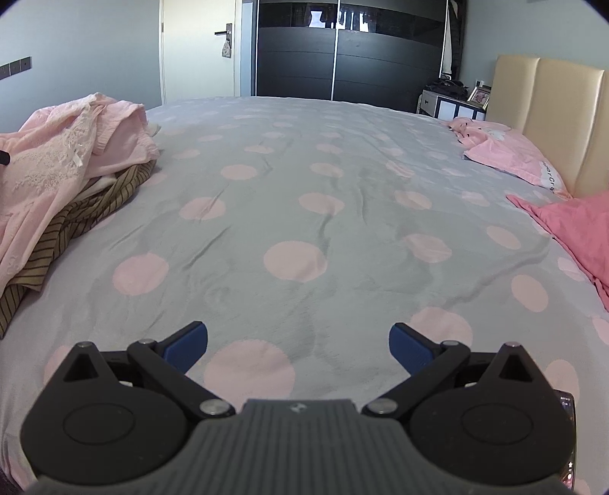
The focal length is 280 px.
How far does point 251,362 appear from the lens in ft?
0.71

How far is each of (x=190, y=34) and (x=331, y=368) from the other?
2.80 m

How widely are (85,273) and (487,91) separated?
2.04 m

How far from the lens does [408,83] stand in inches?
75.27

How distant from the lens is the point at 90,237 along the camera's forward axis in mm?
325

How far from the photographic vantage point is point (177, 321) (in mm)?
239

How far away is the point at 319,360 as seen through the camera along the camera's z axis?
0.731 ft

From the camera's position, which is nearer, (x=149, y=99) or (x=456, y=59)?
(x=456, y=59)

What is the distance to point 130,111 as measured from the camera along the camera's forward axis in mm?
426

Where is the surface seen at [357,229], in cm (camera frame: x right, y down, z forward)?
(7.6, -3.7, 38.0)

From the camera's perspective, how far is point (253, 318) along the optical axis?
0.25 meters

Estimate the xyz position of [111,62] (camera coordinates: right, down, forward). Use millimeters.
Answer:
(-1444, -1478, 1423)

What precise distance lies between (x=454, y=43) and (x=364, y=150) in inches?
82.74

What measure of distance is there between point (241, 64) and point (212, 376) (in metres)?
2.54

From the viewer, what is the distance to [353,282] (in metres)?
0.30

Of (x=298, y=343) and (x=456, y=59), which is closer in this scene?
(x=298, y=343)

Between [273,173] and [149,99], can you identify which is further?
[149,99]
